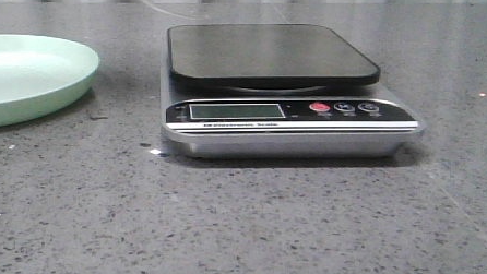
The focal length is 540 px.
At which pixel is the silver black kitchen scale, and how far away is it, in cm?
(258, 82), 33.1 cm
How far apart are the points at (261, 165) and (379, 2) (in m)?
0.566
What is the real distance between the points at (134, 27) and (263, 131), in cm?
60.2
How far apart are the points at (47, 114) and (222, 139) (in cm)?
13.0
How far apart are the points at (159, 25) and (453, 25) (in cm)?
42.4
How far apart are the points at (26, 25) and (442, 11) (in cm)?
62.1
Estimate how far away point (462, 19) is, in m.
0.764
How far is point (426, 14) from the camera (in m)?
0.829
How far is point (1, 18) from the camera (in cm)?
77.3
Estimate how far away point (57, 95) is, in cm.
35.5
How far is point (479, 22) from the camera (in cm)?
77.4
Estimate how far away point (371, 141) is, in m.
0.289
